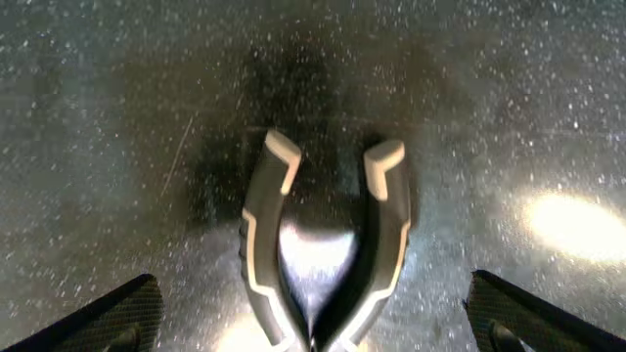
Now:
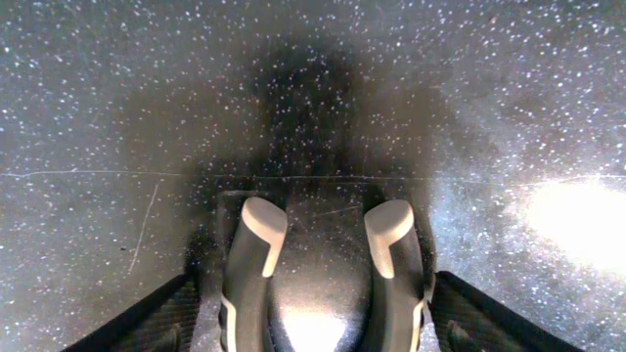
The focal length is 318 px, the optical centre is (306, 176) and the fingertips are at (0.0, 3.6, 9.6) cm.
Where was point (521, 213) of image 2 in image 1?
[492, 160]
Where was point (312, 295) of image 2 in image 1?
[316, 223]
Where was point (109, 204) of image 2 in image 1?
[149, 133]
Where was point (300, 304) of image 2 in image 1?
[306, 232]
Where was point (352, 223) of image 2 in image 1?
[353, 160]
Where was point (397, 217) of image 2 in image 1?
[392, 150]
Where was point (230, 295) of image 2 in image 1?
[251, 211]
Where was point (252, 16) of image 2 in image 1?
out of view
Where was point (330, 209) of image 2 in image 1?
[335, 147]
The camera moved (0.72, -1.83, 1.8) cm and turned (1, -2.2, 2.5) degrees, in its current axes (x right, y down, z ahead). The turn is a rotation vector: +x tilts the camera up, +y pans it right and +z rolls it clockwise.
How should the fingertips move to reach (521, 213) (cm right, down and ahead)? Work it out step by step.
Same point in image 1: (492, 160)
Lens distortion: small
Corrected for the turn = (492, 160) rotated by (-1, 2.2, -2.5) degrees = (508, 157)
Shift in y = 157 - 213 = -56 px
Pixels from centre = 157 - 176 = -19 px
Depth = (focal length * move down - pixels from centre * move ahead) / shift = (318 * (-1.83) - (-19) * 1.8) / (-56) = (-581.94 - (-34.2)) / (-56) = -547.74 / (-56) = 9.8 cm
Right of the camera = (x - centre x) * depth / focal length = (521 - 306) * 9.8 / 318 = 6.6 cm
Down from the camera = (y - centre y) * depth / focal length = (213 - 176) * 9.8 / 318 = 1.1 cm
Offset = (right, down, depth) - fingertips = (6.6, 1.1, 9.8) - (0.0, 3.6, 9.6) = (6.6, -2.5, 0.2) cm
Between the fingers? no
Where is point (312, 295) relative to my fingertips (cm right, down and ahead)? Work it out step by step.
Same point in image 1: (316, 223)
Lens distortion: small
Corrected for the turn = (316, 223) rotated by (-1, 2.2, -2.5) degrees = (330, 228)
Shift in y = 228 - 295 = -67 px
Pixels from centre = 228 - 176 = 52 px
Depth = (focal length * move down - pixels from centre * move ahead) / shift = (318 * (-1.83) - 52 * 1.8) / (-67) = (-581.94 - 93.6) / (-67) = -675.54 / (-67) = 10.1 cm
Right of the camera = (x - centre x) * depth / focal length = (312 - 306) * 10.1 / 318 = 0.2 cm
Down from the camera = (y - centre y) * depth / focal length = (295 - 176) * 10.1 / 318 = 3.8 cm
Offset = (right, down, depth) - fingertips = (0.2, 3.8, 10.1) - (0.0, 3.6, 9.6) = (0.2, 0.2, 0.5) cm
Between the fingers? yes
